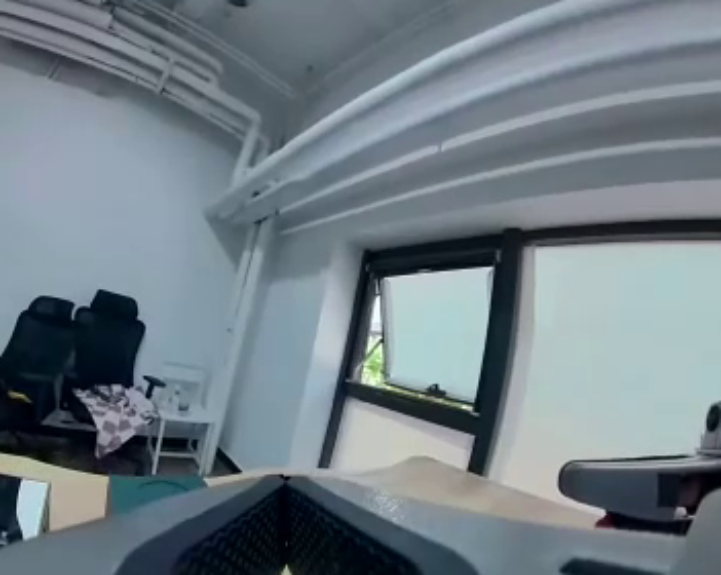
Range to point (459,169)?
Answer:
It's about 149.1 cm away.
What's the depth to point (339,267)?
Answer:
Close to 194.5 cm.
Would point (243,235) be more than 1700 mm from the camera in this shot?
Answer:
Yes
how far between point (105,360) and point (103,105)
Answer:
201.0 cm
